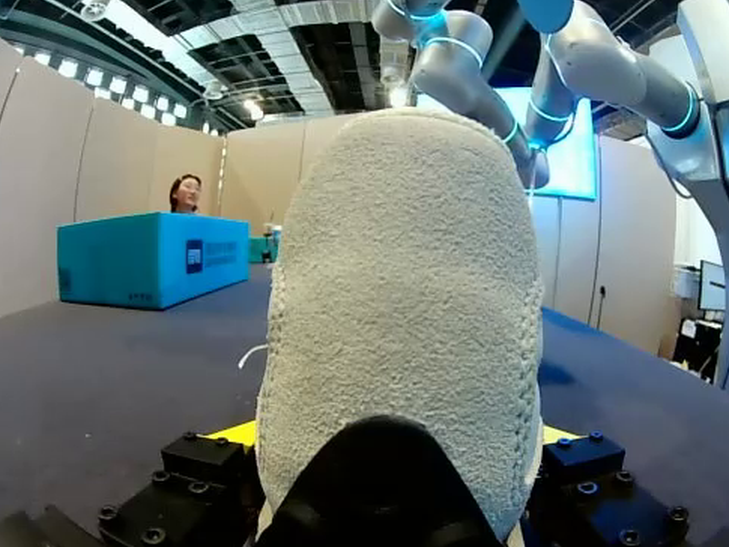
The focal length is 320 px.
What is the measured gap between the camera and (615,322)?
1.912 metres

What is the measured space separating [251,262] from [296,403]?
1.932 m

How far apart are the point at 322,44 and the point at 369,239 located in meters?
5.586

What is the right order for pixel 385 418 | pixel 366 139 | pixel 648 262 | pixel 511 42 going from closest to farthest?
pixel 385 418 → pixel 366 139 → pixel 648 262 → pixel 511 42

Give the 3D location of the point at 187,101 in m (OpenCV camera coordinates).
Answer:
(-3.403, -3.282, 4.683)

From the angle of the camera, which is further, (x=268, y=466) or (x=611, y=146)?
(x=611, y=146)

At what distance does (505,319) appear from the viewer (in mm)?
71

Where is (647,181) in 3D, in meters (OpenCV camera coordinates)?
(2.262, -0.832, 1.747)

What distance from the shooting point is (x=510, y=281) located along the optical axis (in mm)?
75

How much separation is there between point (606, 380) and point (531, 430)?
8.71 inches

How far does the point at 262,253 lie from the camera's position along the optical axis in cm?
188.1

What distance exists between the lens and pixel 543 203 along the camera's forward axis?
1964 mm

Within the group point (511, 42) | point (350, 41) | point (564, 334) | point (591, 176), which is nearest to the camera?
point (564, 334)

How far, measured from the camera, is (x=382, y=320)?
71 mm

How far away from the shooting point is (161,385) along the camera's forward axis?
18.7 centimetres

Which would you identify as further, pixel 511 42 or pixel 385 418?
pixel 511 42

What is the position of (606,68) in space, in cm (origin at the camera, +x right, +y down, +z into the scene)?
(33.3, -31.0, 28.4)

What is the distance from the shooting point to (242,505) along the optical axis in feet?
0.227

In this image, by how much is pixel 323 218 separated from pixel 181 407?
16.5 cm

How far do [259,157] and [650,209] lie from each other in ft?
11.014

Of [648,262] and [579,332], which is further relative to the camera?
[648,262]

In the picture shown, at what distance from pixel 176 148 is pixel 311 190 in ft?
9.431

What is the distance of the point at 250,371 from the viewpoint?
231mm
